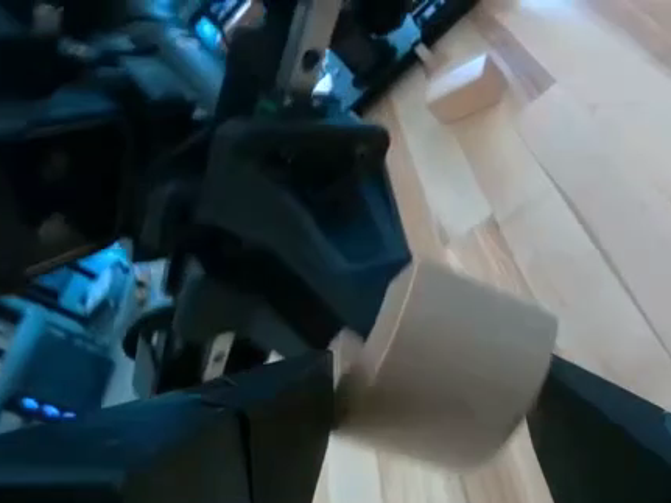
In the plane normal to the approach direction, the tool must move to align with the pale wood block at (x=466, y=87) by 0.06 meters right and 0.07 meters up.
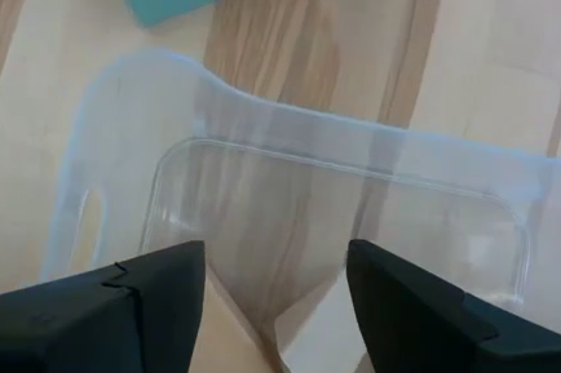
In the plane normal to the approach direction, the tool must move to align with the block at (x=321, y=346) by 0.02 meters right and 0.06 meters down.
